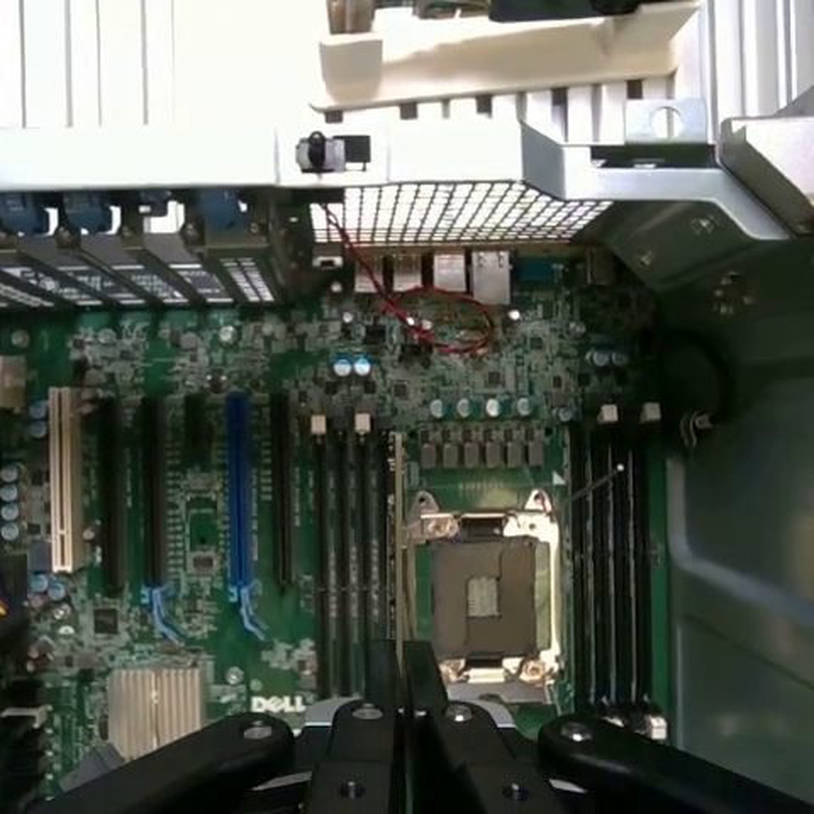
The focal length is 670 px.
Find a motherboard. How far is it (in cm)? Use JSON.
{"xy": [256, 492], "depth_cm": 32.7}
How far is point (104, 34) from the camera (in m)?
0.341
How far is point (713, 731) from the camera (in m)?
0.297
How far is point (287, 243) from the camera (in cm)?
26.5
